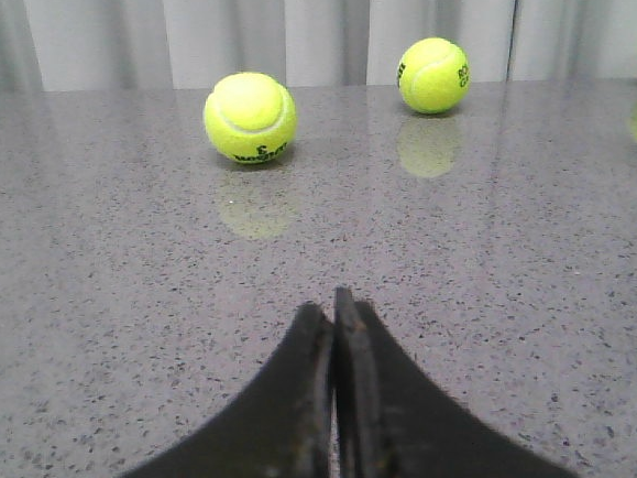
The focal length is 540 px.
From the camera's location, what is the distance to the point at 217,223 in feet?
1.110

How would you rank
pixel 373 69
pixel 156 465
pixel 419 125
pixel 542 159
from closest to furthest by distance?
pixel 156 465, pixel 542 159, pixel 419 125, pixel 373 69

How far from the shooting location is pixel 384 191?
365mm

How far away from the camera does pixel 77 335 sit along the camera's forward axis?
0.248 meters

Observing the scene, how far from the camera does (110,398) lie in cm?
21.4

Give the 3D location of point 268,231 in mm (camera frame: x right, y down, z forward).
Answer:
(-30, -4, 323)

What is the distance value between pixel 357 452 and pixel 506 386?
13.8 cm

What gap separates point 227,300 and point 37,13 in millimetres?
520

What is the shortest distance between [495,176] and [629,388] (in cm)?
20.1

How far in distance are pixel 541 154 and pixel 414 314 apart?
226mm

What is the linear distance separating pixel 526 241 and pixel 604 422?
12.5 centimetres

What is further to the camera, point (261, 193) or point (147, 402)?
point (261, 193)

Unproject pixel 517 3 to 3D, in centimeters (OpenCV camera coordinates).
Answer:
(22.0, -25.9, 58.4)

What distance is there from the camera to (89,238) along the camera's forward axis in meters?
0.329

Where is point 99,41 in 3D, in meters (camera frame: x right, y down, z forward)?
(-0.255, -0.230, 0.630)

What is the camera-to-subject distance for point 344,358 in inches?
4.06

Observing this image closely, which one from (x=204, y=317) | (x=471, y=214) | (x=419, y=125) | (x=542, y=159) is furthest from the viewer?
(x=419, y=125)

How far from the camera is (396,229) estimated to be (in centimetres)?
31.6

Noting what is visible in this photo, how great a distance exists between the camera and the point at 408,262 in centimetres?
28.4

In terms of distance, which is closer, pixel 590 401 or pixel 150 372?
pixel 590 401

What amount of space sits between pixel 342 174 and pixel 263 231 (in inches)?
3.82

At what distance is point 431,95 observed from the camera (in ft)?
1.599

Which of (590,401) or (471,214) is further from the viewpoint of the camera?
(471,214)
